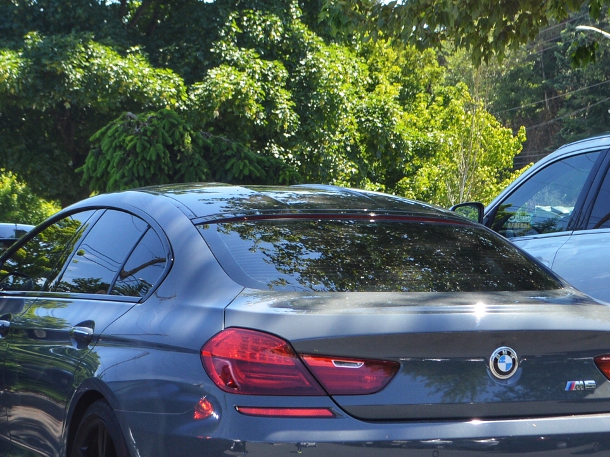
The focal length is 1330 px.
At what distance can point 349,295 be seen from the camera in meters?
4.53

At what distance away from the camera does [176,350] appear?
449cm

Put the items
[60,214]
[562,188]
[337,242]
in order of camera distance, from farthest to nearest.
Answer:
1. [562,188]
2. [60,214]
3. [337,242]

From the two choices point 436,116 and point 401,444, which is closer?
point 401,444

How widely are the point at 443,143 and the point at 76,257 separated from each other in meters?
23.3

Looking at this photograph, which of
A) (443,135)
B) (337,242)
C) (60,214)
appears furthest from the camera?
(443,135)

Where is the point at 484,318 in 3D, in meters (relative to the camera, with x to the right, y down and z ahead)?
(0.59, 0.29, 4.38)

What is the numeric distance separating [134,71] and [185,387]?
64.0ft

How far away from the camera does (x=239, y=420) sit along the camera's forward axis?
13.7 ft

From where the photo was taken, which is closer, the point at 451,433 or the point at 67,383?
the point at 451,433

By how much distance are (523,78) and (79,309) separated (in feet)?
217

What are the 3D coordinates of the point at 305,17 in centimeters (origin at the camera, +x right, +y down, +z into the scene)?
(0, -425, 2662)

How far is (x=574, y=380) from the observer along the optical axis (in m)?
4.44

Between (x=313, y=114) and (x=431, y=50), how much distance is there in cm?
1190

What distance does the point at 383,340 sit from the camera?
425cm

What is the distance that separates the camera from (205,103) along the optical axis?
23.6 m

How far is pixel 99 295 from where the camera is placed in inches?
209

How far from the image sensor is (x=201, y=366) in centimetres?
435

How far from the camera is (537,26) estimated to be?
1230 cm

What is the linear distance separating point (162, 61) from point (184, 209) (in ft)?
66.3

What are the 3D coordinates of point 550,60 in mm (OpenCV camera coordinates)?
(12884, -8821, 69369)

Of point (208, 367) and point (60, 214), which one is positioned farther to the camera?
point (60, 214)

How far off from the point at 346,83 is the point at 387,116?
1458mm
